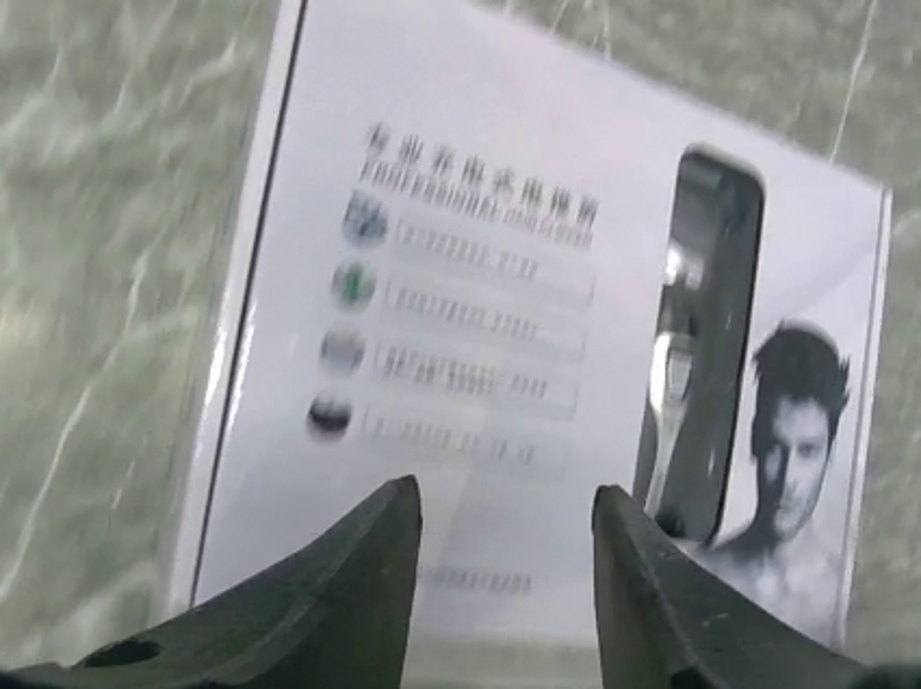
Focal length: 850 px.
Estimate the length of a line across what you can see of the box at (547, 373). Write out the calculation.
Physical size ≈ 24.5 cm
Edge pixels: (490, 682), (606, 61)
Size in pixels = √((606 − 490)² + (682 − 61)²) = 632 px
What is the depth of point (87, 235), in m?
0.274
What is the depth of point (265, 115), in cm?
24.6
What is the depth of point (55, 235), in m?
0.270
